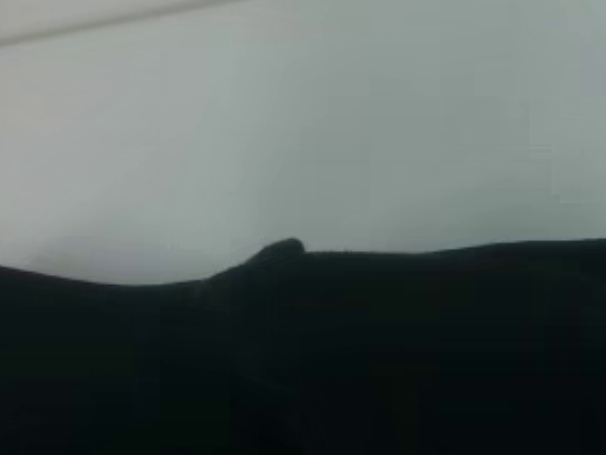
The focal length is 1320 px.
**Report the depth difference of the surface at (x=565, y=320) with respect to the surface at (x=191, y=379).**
-1.8 inches

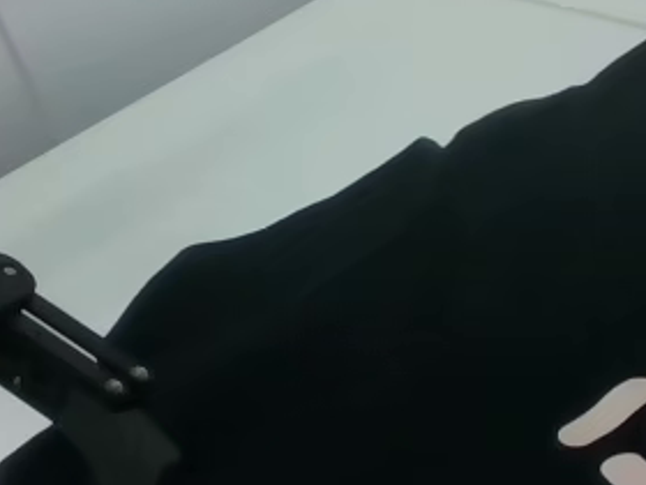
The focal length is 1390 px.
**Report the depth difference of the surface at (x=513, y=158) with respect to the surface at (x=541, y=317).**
3.8 inches

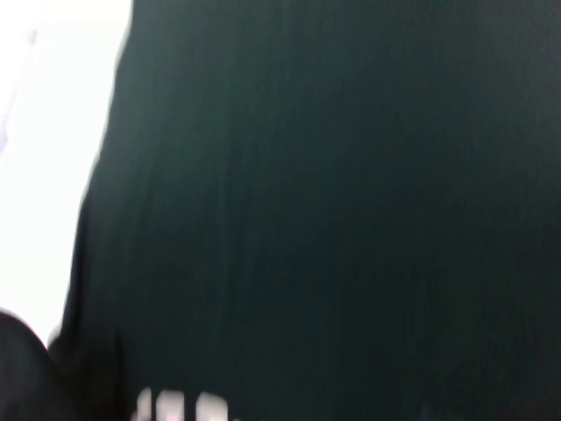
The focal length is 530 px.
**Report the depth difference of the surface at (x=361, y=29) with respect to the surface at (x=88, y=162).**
-7.9 inches

